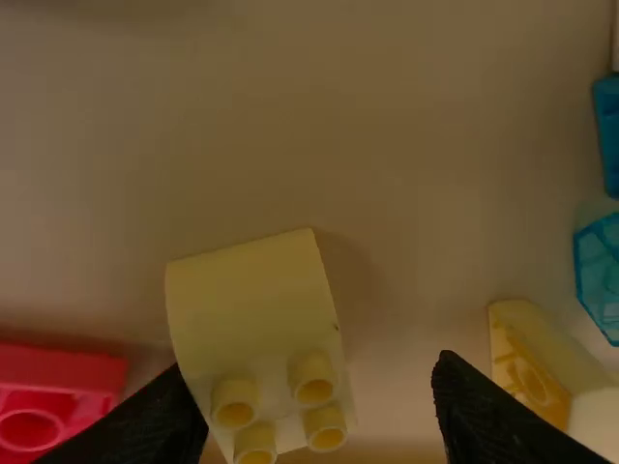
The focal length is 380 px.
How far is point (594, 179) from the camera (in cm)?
9.4
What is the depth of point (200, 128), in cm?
6.9
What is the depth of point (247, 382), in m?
0.072
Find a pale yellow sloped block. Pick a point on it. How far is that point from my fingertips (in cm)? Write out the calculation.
Where the fingertips would meet: pixel (319, 372), depth ~ 9.5 cm
Pale yellow sloped block: pixel (253, 320), depth ~ 7.1 cm
Ahead = object depth - fingertip depth = 7.1 - 9.5 = -2.4 cm
Right of the fingertips ~ -1.3 cm
Down from the fingertips ~ -1.8 cm
Straight-line distance = sqrt(ahead**2 + right**2 + down**2) = sqrt((-2.4)**2 + (-1.3)**2 + (-1.8)**2) = 3.3 cm
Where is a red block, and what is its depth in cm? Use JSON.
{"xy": [58, 391], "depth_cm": 7.7}
